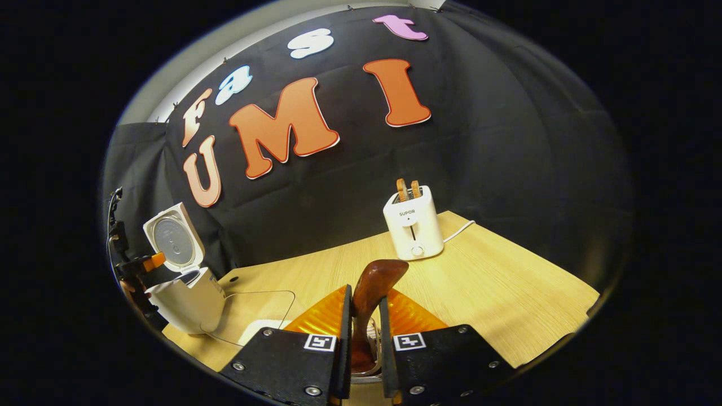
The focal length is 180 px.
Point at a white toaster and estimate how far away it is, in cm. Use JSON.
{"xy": [414, 223], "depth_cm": 43.0}
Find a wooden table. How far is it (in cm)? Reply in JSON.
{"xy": [496, 293], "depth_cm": 23.7}
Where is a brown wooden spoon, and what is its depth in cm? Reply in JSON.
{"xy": [383, 273], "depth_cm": 10.3}
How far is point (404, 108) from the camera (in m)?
0.53
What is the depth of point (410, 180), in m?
0.63
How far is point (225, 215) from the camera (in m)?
0.66
